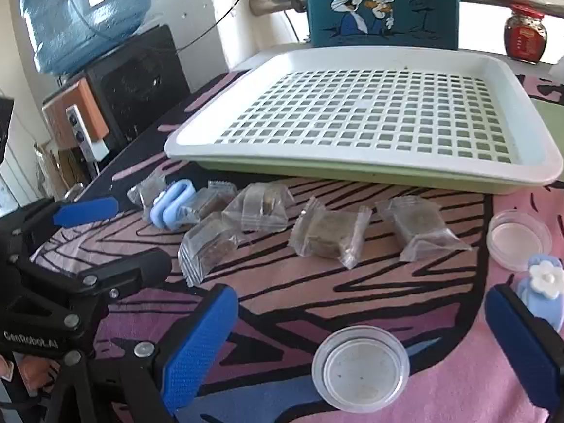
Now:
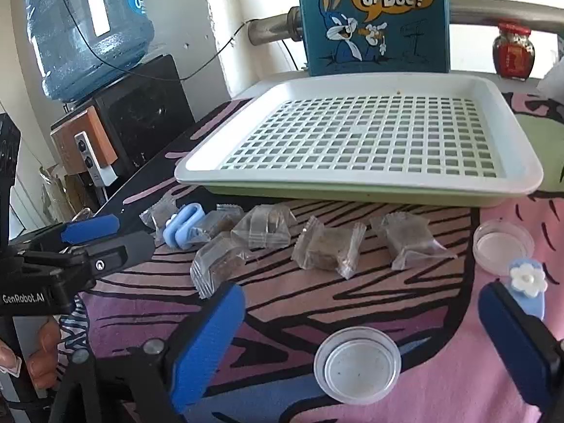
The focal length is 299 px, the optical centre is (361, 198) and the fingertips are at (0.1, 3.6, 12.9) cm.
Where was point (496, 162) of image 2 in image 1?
[511, 146]
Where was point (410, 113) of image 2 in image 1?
[419, 89]
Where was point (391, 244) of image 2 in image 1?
[398, 231]
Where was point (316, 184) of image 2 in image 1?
[316, 162]
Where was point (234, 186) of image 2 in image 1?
[227, 161]
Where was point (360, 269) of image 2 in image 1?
[364, 258]
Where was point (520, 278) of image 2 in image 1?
[540, 277]
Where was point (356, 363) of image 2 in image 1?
[359, 365]
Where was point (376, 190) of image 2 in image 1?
[382, 170]
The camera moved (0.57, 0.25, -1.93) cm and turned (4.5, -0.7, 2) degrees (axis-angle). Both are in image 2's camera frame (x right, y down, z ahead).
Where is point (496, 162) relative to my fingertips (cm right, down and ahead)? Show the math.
Match in image 1: (511, 146)
Lens distortion: too large to triangulate
Depth ~ 24.2 cm
Right of the camera ~ 11.8 cm
Down from the camera ~ -3.2 cm
From the fingertips = (right, down, depth) - fingertips = (11.8, -3.2, 24.2) - (0.1, 3.6, 12.9) = (11.7, -6.8, 11.3) cm
Is that point where the fingertips would close? no
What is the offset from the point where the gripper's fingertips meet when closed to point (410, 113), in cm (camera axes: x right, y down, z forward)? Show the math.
Match in image 1: (419, 89)
Lens distortion: small
Without the rotation = (419, 89) rotated by (-4.5, 0.7, -2) degrees = (418, 113)
Shift in x = 418 - 410 = 8 px, too small to triangulate
Depth ~ 33.3 cm
Right of the camera ~ 5.7 cm
Down from the camera ~ -9.9 cm
From the fingertips = (right, down, depth) - fingertips = (5.7, -9.9, 33.3) - (0.1, 3.6, 12.9) = (5.6, -13.5, 20.4) cm
Is that point where the fingertips would close? no
